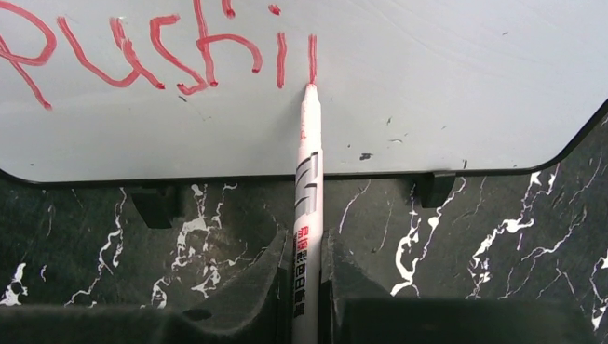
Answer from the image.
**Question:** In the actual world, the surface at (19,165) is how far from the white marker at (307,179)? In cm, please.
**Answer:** 14.6

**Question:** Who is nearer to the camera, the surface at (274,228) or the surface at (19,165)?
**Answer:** surface at (19,165)

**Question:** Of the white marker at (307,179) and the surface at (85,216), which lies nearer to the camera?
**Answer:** white marker at (307,179)

